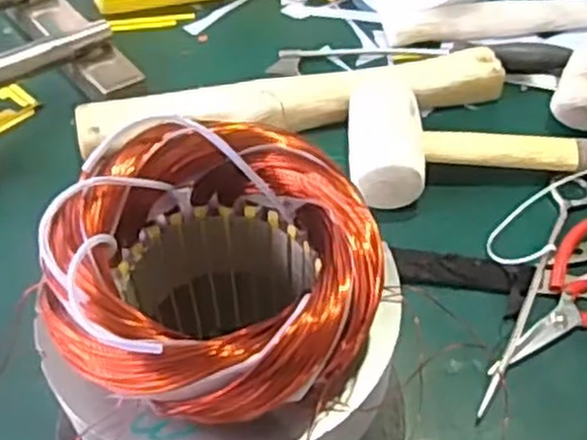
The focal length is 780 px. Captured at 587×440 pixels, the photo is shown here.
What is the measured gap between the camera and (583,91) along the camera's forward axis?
1.944ft

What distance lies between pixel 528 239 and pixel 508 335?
8.4cm

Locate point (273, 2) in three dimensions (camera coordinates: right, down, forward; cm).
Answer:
(-1.8, -19.9, 72.2)

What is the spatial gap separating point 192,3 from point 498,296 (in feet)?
1.28

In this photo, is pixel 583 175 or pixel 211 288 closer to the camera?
pixel 211 288

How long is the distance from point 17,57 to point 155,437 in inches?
15.51

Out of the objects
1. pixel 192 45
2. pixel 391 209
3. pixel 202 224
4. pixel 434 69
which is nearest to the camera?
pixel 202 224

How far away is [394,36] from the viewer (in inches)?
27.09

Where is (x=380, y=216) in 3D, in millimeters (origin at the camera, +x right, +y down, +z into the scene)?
(62, -2, 557)

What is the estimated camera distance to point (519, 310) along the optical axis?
1.655 feet

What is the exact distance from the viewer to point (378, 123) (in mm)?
574

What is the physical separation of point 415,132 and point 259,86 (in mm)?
130

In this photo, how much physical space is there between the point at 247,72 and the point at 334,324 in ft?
1.33

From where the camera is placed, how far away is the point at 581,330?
1.621 feet

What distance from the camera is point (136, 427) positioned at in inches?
12.13

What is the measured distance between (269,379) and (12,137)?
1.333 ft

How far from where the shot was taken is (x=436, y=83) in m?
0.62

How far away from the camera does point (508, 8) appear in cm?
68.5

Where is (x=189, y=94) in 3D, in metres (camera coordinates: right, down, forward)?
(-0.079, -0.096, 0.607)

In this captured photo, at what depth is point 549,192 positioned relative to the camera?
57.0cm

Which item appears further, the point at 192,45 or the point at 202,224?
the point at 192,45

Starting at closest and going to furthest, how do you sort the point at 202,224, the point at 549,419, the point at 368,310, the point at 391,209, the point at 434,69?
the point at 368,310 < the point at 202,224 < the point at 549,419 < the point at 391,209 < the point at 434,69

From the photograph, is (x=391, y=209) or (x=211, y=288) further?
(x=391, y=209)
